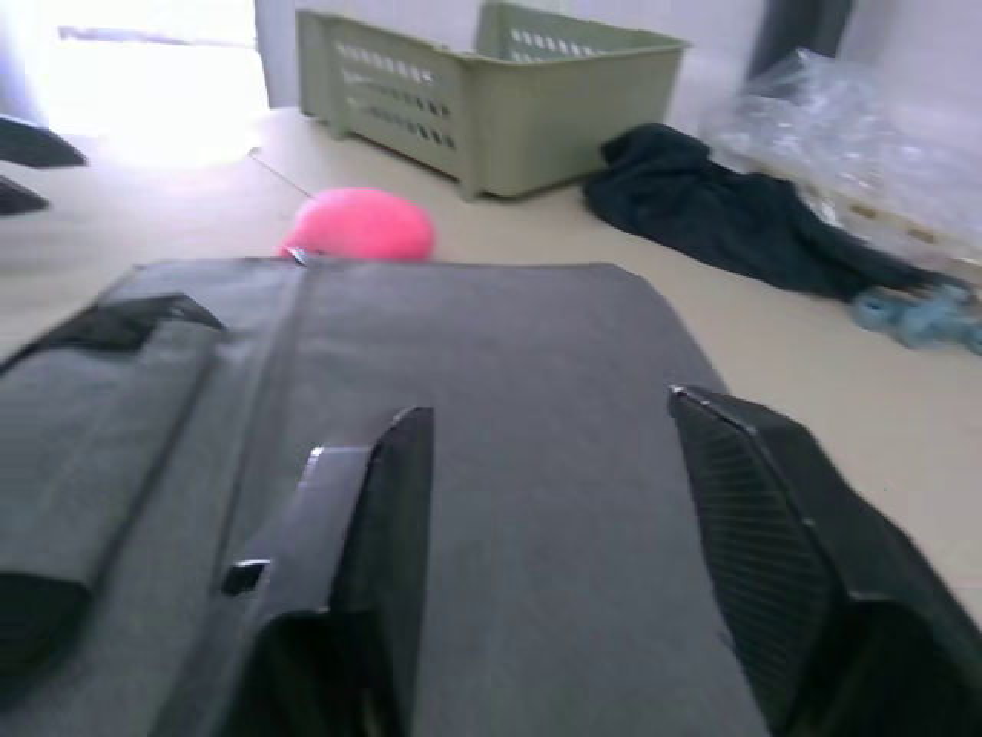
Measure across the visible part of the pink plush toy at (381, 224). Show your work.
True size ≈ 8.7 cm
Edges: (294, 222), (432, 226)
Apparent size = √((432 − 294)² + (226 − 222)²) = 138 px
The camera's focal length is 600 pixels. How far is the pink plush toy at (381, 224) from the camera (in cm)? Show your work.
Distance from the camera = focal length × true size ÷ apparent size = 600 × 8.7 ÷ 138 = 37.8 cm
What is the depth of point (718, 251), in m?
0.444
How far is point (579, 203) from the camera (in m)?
0.518
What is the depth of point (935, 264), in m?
0.383
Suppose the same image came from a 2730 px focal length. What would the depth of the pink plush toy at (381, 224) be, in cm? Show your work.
Distance from the camera = focal length × true size ÷ apparent size = 2730 × 8.7 ÷ 138 = 172.1 cm
